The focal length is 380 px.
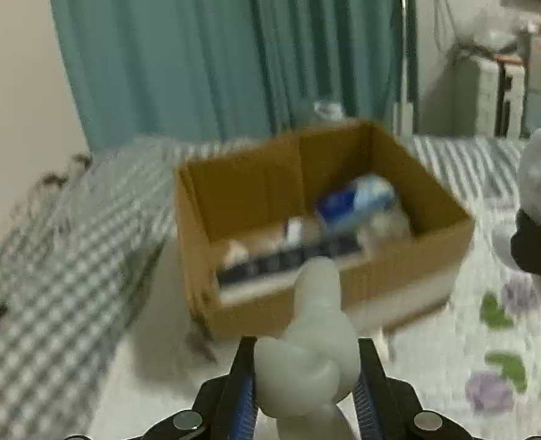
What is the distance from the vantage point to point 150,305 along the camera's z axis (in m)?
0.351

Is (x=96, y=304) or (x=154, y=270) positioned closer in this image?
(x=96, y=304)

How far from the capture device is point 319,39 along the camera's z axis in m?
2.061

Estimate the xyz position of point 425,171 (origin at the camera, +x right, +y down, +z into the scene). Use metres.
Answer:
(0.136, -0.045, 0.315)

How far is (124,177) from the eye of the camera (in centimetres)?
57.3

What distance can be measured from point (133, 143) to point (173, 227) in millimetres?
364

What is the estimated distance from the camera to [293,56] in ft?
7.015

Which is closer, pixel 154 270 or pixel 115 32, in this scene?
pixel 154 270

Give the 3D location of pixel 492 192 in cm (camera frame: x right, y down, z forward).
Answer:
(30.0, -4.4, 45.3)

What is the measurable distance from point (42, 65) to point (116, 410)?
67.8 cm

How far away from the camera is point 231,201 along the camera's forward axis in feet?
1.310

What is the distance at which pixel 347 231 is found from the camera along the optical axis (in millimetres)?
349

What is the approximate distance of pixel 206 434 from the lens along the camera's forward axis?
0.073 meters

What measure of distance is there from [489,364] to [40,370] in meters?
0.370

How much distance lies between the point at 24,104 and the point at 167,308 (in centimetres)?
53.1

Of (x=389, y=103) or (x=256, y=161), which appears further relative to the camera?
(x=389, y=103)

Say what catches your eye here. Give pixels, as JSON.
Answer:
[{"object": "grey checked pillow", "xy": [19, 284]}]

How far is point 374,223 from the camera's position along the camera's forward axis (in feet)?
1.121
